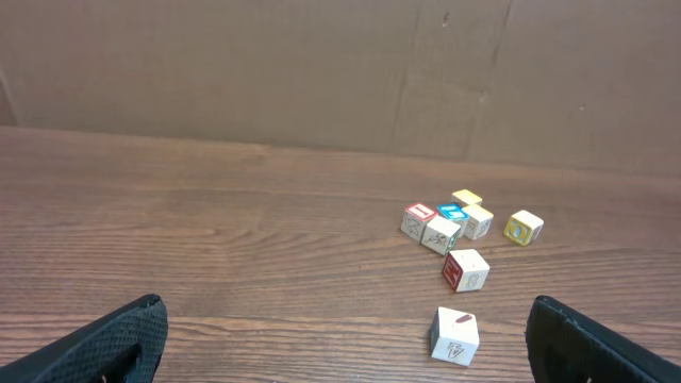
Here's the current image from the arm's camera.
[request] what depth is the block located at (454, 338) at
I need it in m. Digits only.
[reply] 0.26
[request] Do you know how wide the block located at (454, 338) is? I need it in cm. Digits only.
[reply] 4
